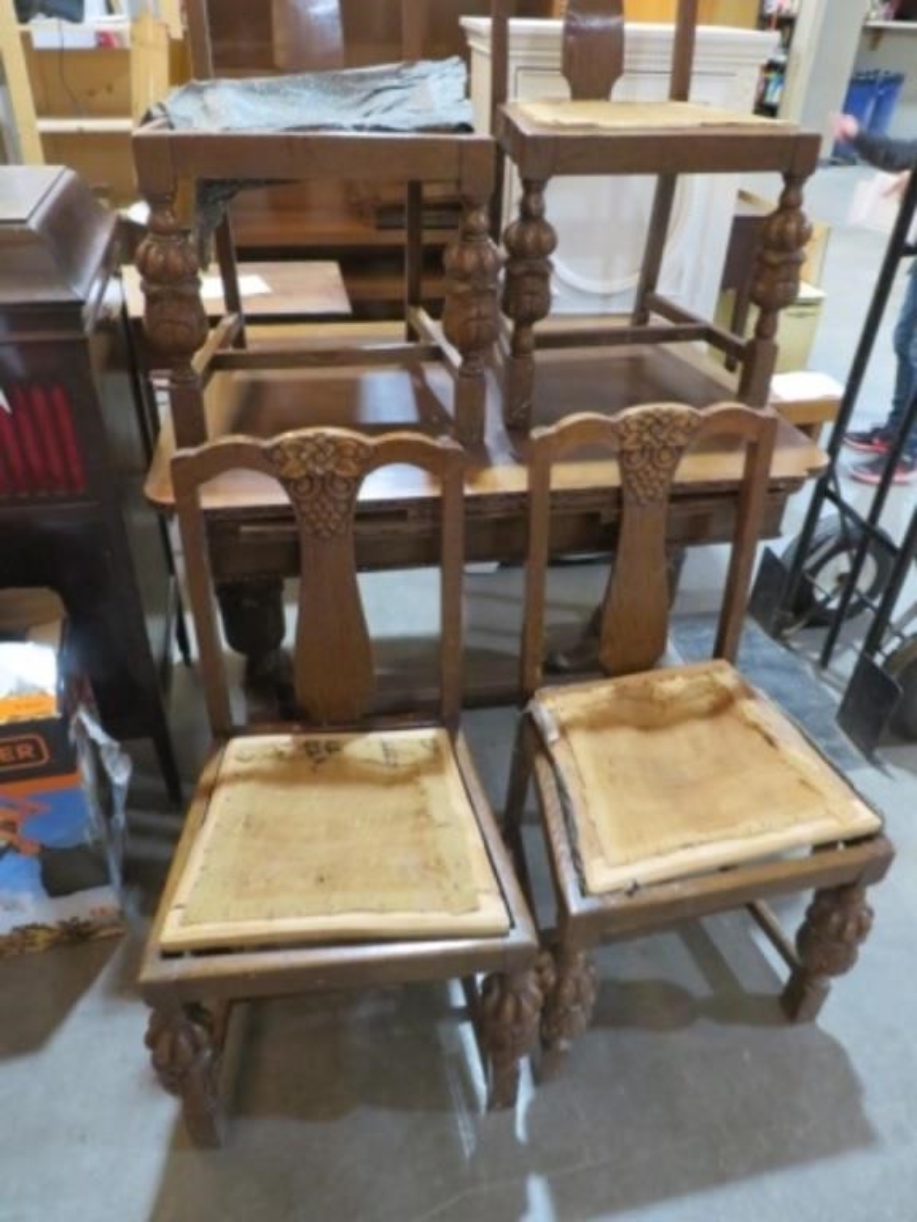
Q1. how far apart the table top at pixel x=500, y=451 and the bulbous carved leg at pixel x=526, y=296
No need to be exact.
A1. about 23 centimeters

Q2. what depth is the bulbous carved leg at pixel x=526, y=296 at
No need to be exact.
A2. about 175 centimeters

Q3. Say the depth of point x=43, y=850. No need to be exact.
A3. about 179 centimeters

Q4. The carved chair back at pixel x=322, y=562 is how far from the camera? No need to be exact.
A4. about 168 centimeters

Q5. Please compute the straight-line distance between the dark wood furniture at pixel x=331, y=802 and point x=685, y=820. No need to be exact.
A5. about 48 centimeters

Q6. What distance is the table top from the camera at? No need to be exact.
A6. about 185 centimeters

